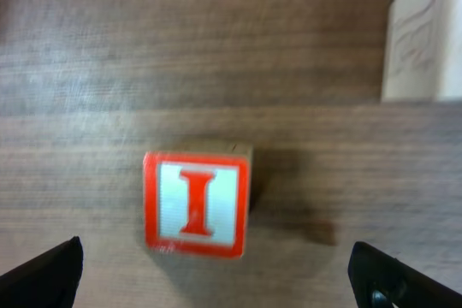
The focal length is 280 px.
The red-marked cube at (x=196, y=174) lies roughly 3.6 cm from the fingertips.
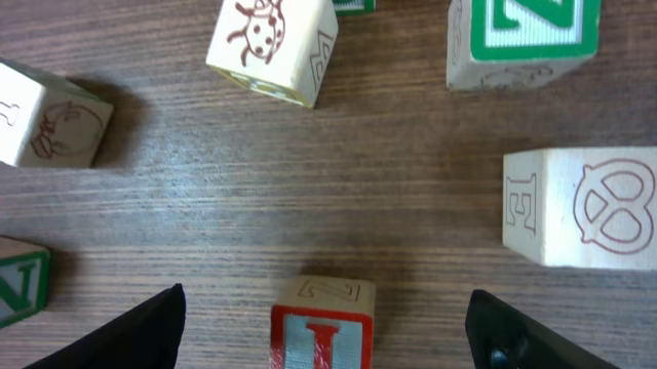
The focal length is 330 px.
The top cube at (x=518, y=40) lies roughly 8.8 cm from the fingertips.
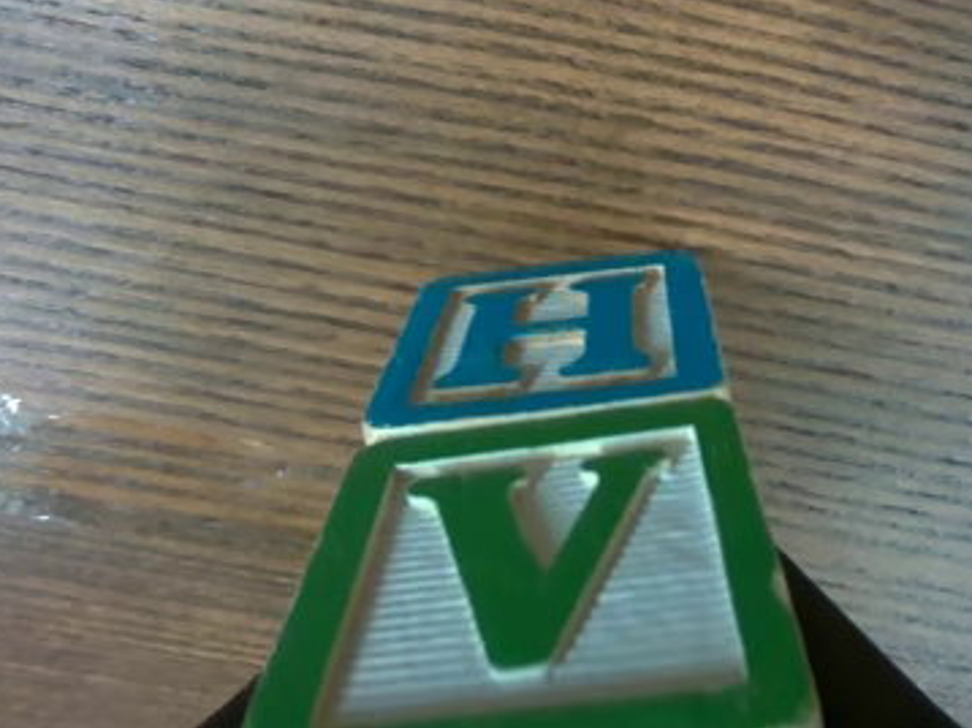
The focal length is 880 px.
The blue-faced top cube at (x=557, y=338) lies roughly 3.2 cm from the fingertips.
